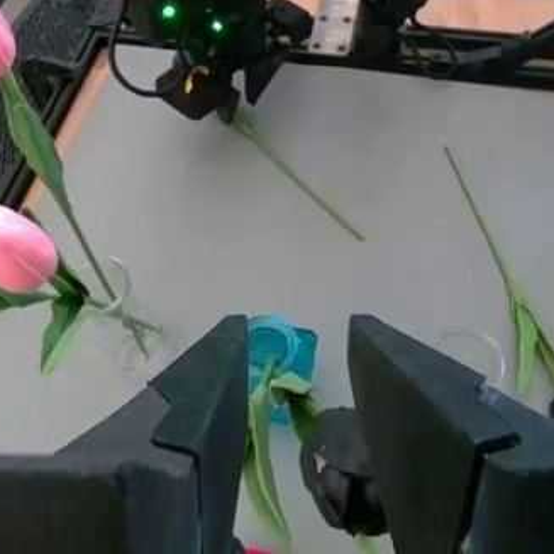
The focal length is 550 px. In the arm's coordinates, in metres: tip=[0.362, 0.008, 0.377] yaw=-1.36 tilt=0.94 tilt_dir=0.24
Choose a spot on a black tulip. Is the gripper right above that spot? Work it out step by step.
Black tulip: at (337, 473)
Where the gripper would land: (284, 552)
Error right in the image ≈ 0.012 m
Error up in the image ≈ -0.010 m (measured in the arm's xy plane; from this camera angle, the point appears above the landing spot)
Image right, in the arm's axes = (cos(yaw), sin(yaw)) = (cos(-1.36), sin(-1.36)) = (0.209, -0.978)
Image up, in the arm's axes = (-sin(yaw), cos(yaw)) = (0.978, 0.209)
Move = error right × image right + error up × image up = 0.012 × (0.209, -0.978) + (-0.010) × (0.978, 0.209) = (-0.007, -0.014) m
New position = tip + move = (0.362, 0.008) + (-0.007, -0.014) = (0.355, -0.006) m
Length of the move = √((-0.007)² + (-0.014)²) = 0.016 m
Lined up (within 0.02 m)? 0.016 < 0.02, so yes
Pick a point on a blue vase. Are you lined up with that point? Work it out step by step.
Blue vase: at (273, 348)
Where the gripper would land: (284, 552)
Error right in the image ≈ -0.005 m
Error up in the image ≈ 0.114 m
Image right, in the arm's axes = (cos(yaw), sin(yaw)) = (cos(-1.36), sin(-1.36)) = (0.209, -0.978)
Image up, in the arm's axes = (-sin(yaw), cos(yaw)) = (0.978, 0.209)
Move = error right × image right + error up × image up = -0.005 × (0.209, -0.978) + 0.114 × (0.978, 0.209) = (0.110, 0.029) m
New position = tip + move = (0.362, 0.008) + (0.110, 0.029) = (0.472, 0.037) m
Length of the move = √(0.110² + 0.029²) = 0.114 m
Lined up (within 0.02 m)? 0.114 ≥ 0.02, so no
